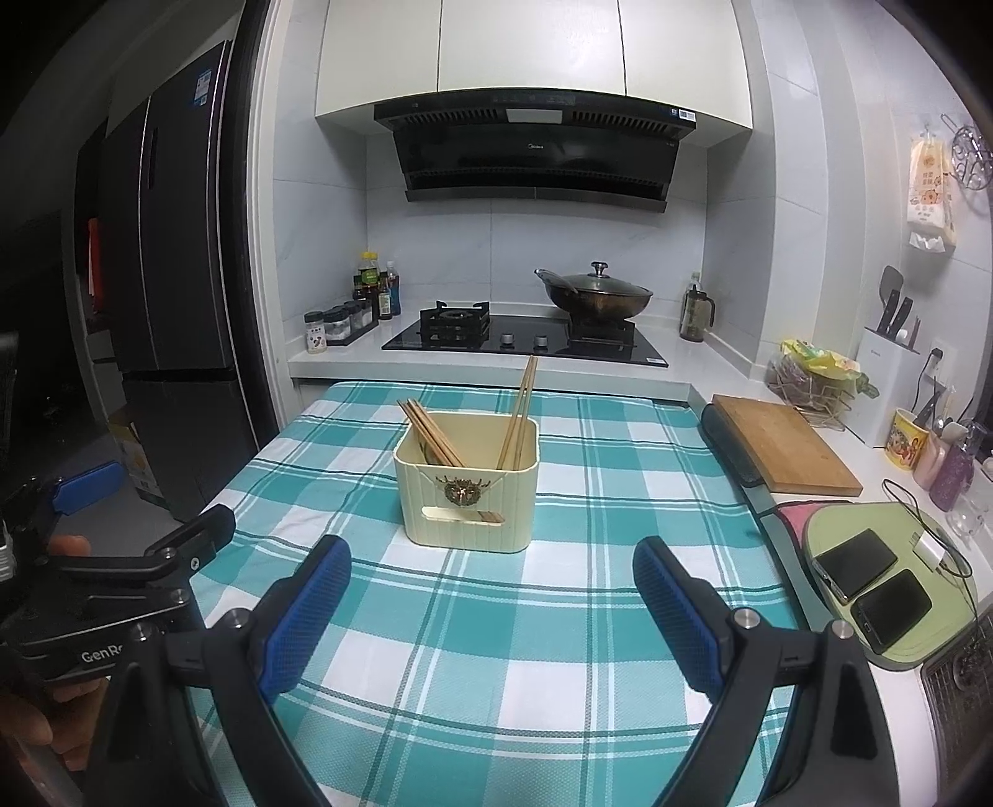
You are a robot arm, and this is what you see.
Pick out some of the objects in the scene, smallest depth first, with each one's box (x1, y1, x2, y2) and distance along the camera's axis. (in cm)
- cream plastic box: [393, 412, 539, 552], 41.8 cm
- wooden cutting board: [713, 395, 863, 496], 49.1 cm
- black range hood: [374, 89, 696, 212], 90.9 cm
- black gas stove: [383, 302, 668, 367], 106.7 cm

